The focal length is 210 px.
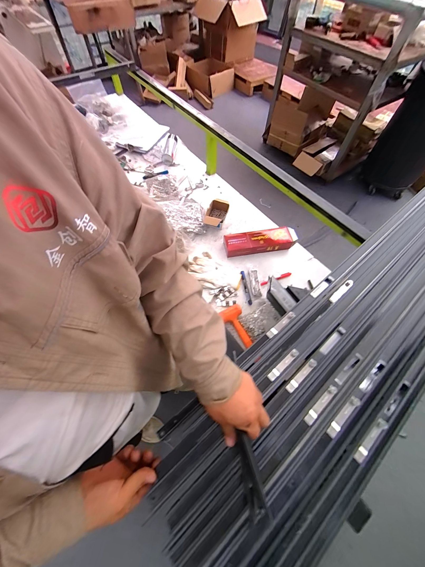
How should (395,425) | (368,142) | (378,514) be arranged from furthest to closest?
(368,142) > (378,514) > (395,425)

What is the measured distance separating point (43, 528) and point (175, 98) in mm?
1502

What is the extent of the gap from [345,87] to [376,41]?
26.6 cm

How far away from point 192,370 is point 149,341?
87 mm

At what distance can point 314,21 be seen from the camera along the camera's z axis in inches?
58.37

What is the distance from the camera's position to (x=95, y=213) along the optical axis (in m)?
0.188

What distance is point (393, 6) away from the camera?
115.4cm

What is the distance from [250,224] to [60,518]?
101.4 centimetres

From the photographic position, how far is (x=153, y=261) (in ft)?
0.925

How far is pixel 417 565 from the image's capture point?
81.7 cm

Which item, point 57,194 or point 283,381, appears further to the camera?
point 283,381

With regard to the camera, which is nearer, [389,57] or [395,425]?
[395,425]

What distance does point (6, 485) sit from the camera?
217 mm

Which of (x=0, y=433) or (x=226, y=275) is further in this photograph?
(x=226, y=275)

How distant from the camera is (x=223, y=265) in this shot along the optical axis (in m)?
0.876

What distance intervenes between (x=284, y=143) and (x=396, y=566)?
277.1 centimetres

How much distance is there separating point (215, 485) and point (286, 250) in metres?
0.803

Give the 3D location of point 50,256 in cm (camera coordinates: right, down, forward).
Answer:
(-13.5, -2.3, 17.5)

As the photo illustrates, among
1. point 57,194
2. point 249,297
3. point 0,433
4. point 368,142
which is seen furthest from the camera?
point 368,142

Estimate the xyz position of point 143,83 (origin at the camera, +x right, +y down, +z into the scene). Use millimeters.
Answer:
(-398, -1158, 1212)

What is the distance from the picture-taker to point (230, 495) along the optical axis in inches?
13.28

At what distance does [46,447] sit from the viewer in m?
0.229

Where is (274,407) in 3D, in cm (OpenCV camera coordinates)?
(11.8, 23.6, 39.8)
